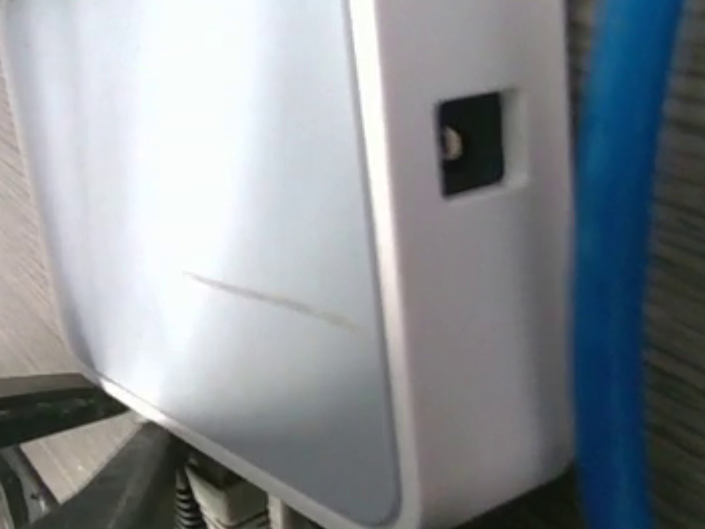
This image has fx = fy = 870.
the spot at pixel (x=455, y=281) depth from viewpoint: 8 cm.
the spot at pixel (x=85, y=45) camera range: 11 cm.
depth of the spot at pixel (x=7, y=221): 27 cm.
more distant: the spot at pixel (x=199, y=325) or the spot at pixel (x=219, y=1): The spot at pixel (x=199, y=325).
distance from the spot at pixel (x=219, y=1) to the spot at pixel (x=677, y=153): 4 cm.
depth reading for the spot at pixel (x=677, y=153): 8 cm.
